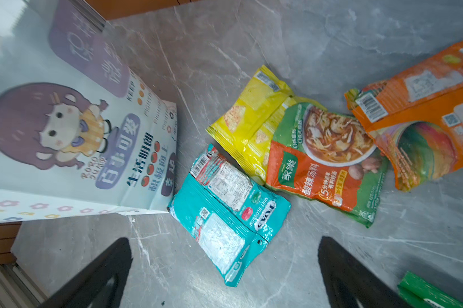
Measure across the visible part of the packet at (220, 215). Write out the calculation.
Real size ≈ 14.8 cm
Edges: (182, 186), (264, 248)
Apparent size = √((264 − 182)² + (248 − 186)²) = 103 px
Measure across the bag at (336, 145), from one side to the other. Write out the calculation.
Real size ≈ 12.0 cm
Edges: (315, 199), (348, 116)
Apparent size = √((348 − 315)² + (199 − 116)²) = 89 px
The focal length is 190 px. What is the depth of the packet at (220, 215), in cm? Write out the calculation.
Distance = focal length × real size / apparent size = 190 × 14.8 / 103 = 27.3 cm
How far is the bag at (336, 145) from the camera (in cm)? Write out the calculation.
Distance = focal length × real size / apparent size = 190 × 12.0 / 89 = 25.6 cm
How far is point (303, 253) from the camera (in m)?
0.25
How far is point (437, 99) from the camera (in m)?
0.21
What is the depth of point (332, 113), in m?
0.27
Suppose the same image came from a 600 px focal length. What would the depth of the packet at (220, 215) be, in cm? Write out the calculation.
Distance = focal length × real size / apparent size = 600 × 14.8 / 103 = 86.2 cm
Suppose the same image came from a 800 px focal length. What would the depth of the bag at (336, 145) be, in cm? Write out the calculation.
Distance = focal length × real size / apparent size = 800 × 12.0 / 89 = 107.9 cm
